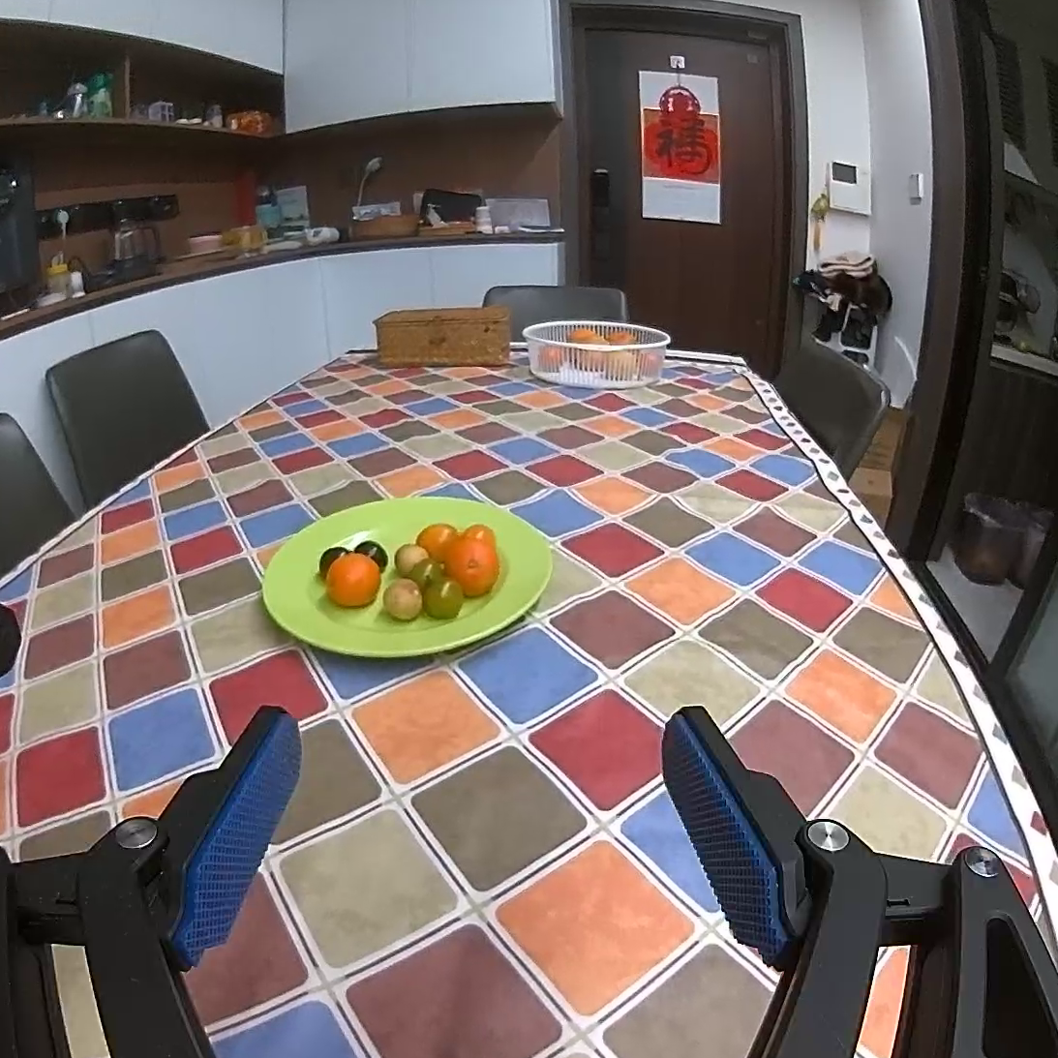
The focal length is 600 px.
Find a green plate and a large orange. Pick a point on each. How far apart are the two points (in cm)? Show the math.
Green plate: pixel (297, 605), depth ≈ 41.4 cm
Large orange: pixel (469, 560), depth ≈ 42.0 cm
Difference across the image ≈ 12.8 cm
Depth difference = 42.0 - 41.4 = 0.6 cm
Straight-line distance = sqrt(difference across the image^2 + depth difference^2) = sqrt(12.8^2 + 0.6^2) = 12.8 cm
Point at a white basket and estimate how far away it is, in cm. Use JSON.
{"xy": [588, 364], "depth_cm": 89.8}
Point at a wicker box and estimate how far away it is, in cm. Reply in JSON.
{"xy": [410, 338], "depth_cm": 107.9}
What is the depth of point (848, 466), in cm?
62.8
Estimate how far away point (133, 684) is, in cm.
35.8
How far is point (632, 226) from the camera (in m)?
2.140
